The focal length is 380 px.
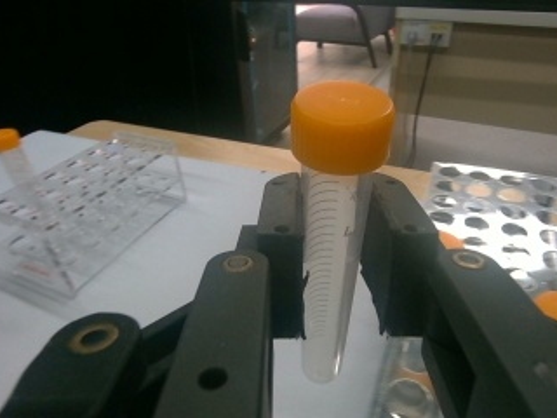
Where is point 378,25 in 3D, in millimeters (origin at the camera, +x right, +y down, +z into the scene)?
(888, -1624, 3280)

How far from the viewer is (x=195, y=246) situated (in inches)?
14.43

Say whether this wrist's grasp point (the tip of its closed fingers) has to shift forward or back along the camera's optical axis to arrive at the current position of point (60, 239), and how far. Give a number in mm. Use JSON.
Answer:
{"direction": "forward", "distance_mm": 190}

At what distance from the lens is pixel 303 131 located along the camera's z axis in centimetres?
6.7

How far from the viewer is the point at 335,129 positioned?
0.06 metres

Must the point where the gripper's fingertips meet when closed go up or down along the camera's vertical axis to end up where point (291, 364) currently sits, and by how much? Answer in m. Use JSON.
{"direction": "down", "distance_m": 0.098}

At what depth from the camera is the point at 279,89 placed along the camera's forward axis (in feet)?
6.26

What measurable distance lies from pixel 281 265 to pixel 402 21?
4.855 ft

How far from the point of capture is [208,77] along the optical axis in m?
1.51

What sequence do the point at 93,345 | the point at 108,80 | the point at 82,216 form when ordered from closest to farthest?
the point at 93,345
the point at 82,216
the point at 108,80

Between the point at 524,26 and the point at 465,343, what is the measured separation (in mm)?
1462

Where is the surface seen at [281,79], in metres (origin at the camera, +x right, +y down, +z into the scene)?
(0.016, -0.654, 1.911)

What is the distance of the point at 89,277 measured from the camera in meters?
0.34

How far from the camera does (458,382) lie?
2.67 inches

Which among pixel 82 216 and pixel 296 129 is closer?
pixel 296 129

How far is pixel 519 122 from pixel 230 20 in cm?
113.9

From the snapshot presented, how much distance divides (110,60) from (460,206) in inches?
50.67

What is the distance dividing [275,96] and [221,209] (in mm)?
1588

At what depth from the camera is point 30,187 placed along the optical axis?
327mm

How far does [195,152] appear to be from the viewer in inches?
22.67

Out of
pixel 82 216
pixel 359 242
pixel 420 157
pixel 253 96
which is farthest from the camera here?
pixel 420 157

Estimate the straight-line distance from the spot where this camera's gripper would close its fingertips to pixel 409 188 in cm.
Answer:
37.3

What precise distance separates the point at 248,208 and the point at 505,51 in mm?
1244

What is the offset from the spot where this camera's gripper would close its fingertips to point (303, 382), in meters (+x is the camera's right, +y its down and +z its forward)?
(0.000, 0.106, 0.136)

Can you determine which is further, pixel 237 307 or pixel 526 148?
pixel 526 148

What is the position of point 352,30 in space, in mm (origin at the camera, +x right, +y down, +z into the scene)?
(630, -1511, 3159)

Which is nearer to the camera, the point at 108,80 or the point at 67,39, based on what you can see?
the point at 67,39
